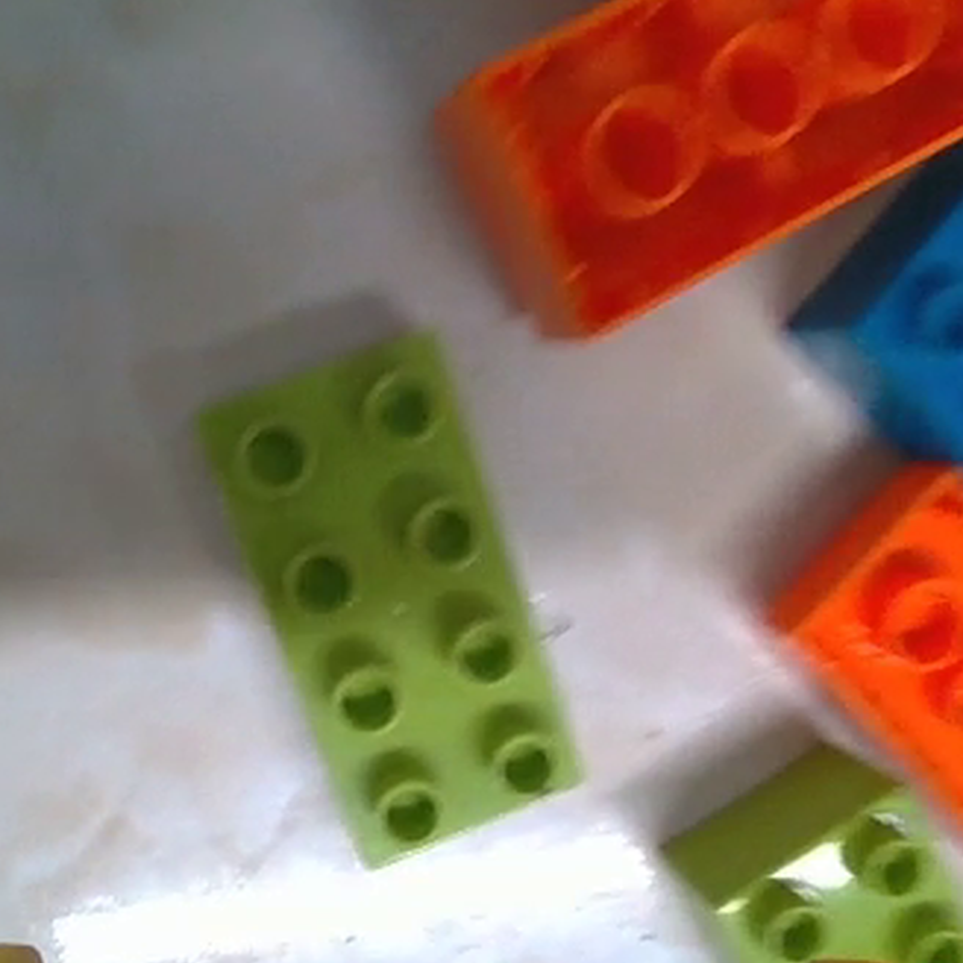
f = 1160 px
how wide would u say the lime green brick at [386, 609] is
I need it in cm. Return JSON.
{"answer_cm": 3.1}

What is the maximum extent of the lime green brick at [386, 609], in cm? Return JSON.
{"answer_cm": 6.2}

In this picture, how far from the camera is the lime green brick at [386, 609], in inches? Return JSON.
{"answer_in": 5.7}

